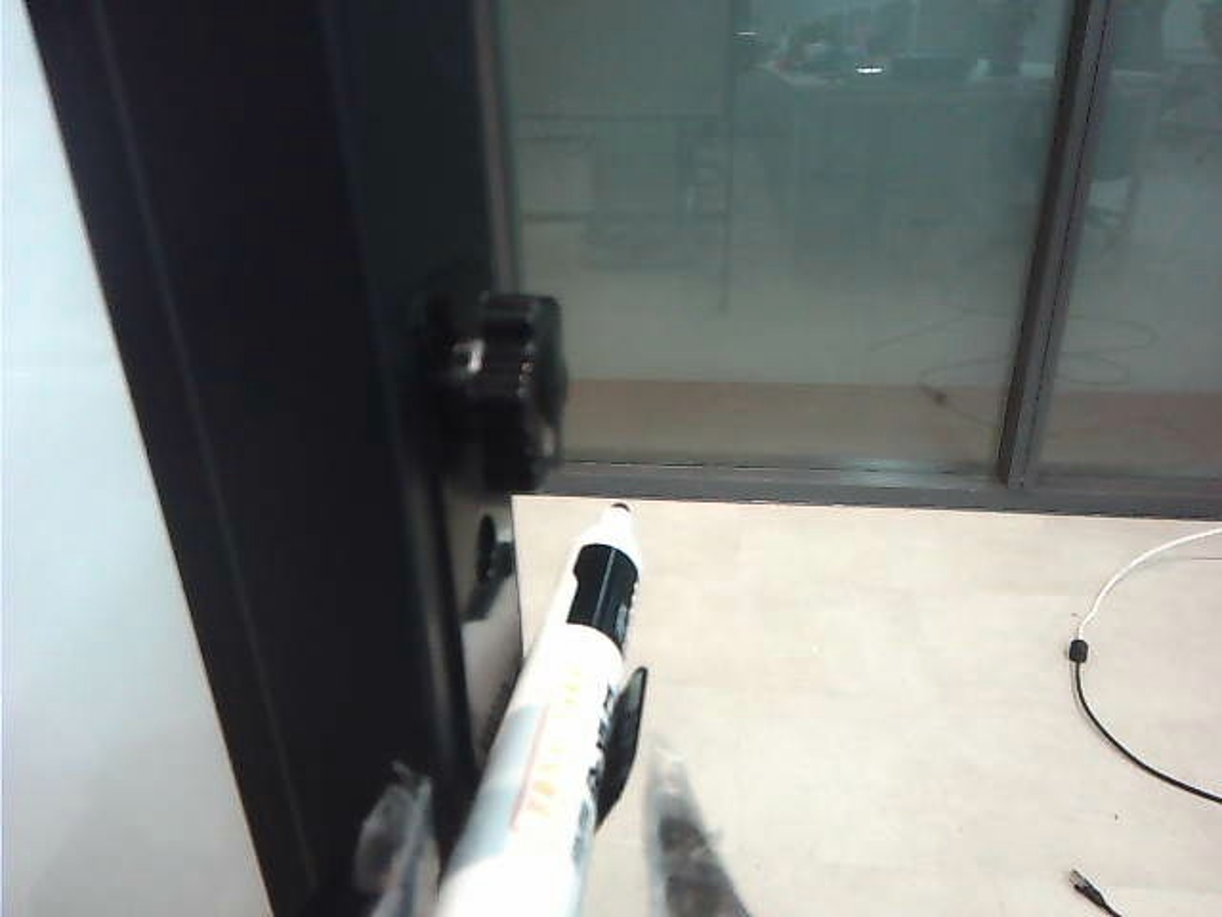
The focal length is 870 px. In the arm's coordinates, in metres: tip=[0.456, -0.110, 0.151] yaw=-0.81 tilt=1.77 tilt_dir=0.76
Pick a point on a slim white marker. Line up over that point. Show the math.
Slim white marker: pixel (554, 747)
Spot straight below the gripper: (542, 822)
Error right in the image ≈ 0.000 m
Error up in the image ≈ 0.012 m
Image right, in the arm's axes = (cos(yaw), sin(yaw)) = (cos(-0.81), sin(-0.81)) = (0.689, -0.724)
Image up, in the arm's axes = (-sin(yaw), cos(yaw)) = (0.724, 0.689)
Move = error right · image right + error up · image up = 0.000 · (0.689, -0.724) + 0.012 · (0.724, 0.689) = (0.009, 0.008) m
Target = tip + move = (0.456, -0.110) + (0.009, 0.008) = (0.465, -0.102) m
Distance to move = √(0.009² + 0.008²) = 0.012 m
Lined up to begin with (within 0.02 m)? 0.012 < 0.02, so yes
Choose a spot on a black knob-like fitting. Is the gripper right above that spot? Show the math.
Black knob-like fitting: pixel (499, 373)
Spot straight below the gripper: (542, 822)
Error right in the image ≈ -0.004 m
Error up in the image ≈ 0.011 m
Image right, in the arm's axes = (cos(yaw), sin(yaw)) = (cos(-0.81), sin(-0.81)) = (0.689, -0.724)
Image up, in the arm's axes = (-sin(yaw), cos(yaw)) = (0.724, 0.689)
Move = error right · image right + error up · image up = -0.004 · (0.689, -0.724) + 0.011 · (0.724, 0.689) = (0.005, 0.010) m
Target = tip + move = (0.456, -0.110) + (0.005, 0.010) = (0.461, -0.100) m
Distance to move = √(0.005² + 0.010²) = 0.011 m
Lined up (within 0.02 m)? 0.011 < 0.02, so yes
